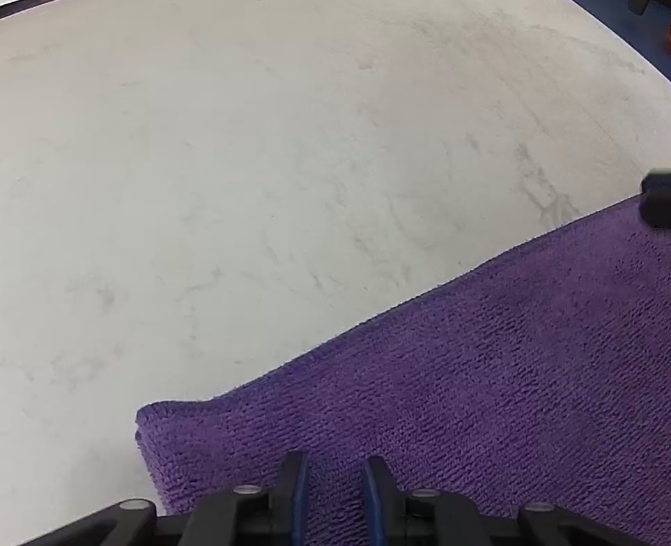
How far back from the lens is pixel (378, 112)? ~11.4 in.
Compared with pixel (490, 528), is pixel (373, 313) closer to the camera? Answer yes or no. No.
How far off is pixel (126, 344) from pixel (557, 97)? ~12.3 in.
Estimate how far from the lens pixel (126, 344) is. ~7.5 in.
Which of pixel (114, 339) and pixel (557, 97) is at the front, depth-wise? Pixel (114, 339).
